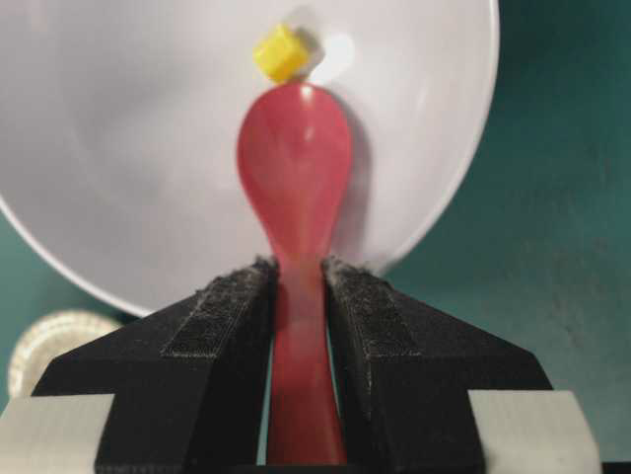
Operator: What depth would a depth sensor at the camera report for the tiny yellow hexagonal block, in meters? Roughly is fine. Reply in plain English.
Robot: Its depth is about 0.21m.
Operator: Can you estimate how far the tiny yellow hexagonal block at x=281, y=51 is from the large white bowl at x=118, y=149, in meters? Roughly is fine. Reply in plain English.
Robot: I get 0.06m.
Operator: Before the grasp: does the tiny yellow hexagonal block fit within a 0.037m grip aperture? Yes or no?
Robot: Yes
